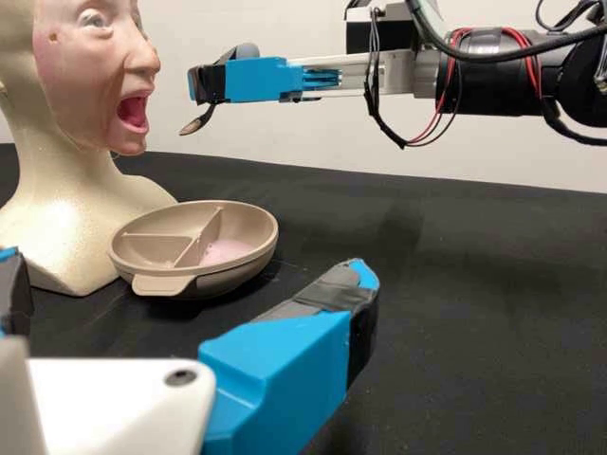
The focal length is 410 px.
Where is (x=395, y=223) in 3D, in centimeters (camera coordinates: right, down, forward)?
(12.1, -0.6, 55.0)

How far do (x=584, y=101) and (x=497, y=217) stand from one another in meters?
0.27

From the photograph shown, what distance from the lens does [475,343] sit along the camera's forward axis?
0.35 metres

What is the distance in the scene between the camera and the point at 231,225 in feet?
1.72

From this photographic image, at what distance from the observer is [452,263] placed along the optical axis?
1.511 ft

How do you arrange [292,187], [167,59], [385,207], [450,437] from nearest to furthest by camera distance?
1. [450,437]
2. [385,207]
3. [292,187]
4. [167,59]

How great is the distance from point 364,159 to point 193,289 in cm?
46.9

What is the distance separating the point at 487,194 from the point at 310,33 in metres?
0.39

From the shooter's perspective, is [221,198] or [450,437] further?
[221,198]

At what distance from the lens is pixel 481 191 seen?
0.63 m

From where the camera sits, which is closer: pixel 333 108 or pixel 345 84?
pixel 345 84

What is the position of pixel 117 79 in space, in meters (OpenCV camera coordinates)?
(-0.174, -0.140, 0.391)

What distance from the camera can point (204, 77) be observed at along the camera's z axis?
0.41 meters

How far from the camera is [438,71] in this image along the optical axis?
331mm

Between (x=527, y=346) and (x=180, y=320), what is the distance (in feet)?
1.01

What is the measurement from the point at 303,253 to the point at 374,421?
231 millimetres

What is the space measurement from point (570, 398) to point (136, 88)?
1.480ft

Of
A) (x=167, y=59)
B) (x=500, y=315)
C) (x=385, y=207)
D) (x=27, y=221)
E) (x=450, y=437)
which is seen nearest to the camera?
(x=450, y=437)

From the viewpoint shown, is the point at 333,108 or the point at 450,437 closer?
the point at 450,437

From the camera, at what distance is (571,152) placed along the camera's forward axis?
64.0 centimetres

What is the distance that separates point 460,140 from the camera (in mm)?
690

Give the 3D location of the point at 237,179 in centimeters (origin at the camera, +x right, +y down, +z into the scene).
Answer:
(-11.4, -8.4, 71.6)

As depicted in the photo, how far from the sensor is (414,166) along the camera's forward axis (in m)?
0.73
